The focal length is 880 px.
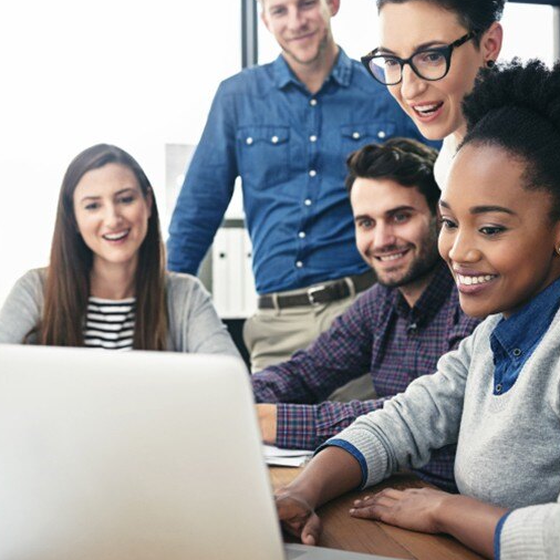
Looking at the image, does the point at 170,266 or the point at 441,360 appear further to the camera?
the point at 170,266

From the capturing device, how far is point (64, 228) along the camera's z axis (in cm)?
232

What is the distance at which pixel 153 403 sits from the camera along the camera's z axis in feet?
2.19

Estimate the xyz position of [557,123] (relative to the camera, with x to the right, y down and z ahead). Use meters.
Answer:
(0.35, -0.20, 1.10)

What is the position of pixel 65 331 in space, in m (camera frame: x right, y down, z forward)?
(-0.54, 0.13, 2.20)

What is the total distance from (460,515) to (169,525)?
15.5 inches

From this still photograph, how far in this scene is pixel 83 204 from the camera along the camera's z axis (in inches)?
90.6

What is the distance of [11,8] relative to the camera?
3508mm

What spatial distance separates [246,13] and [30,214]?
1224 mm

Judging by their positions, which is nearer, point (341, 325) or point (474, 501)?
point (474, 501)

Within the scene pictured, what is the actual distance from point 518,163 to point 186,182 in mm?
1829

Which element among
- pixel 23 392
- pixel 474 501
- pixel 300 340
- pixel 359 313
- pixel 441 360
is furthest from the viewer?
pixel 300 340

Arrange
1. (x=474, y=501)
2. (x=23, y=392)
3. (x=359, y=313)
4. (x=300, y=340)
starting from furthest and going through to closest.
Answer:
(x=300, y=340)
(x=359, y=313)
(x=474, y=501)
(x=23, y=392)

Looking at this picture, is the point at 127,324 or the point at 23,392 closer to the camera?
the point at 23,392

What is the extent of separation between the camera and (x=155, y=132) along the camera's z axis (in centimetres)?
362

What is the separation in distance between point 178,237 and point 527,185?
5.96 feet

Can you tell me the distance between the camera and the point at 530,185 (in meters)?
1.07

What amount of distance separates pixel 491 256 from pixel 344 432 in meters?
0.34

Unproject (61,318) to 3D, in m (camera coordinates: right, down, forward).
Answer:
(-0.55, 0.10, 2.21)

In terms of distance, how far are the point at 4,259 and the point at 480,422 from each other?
2.87 meters

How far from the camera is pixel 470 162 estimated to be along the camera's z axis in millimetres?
1115

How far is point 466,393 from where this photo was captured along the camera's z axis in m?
1.20

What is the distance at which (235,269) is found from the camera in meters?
3.58
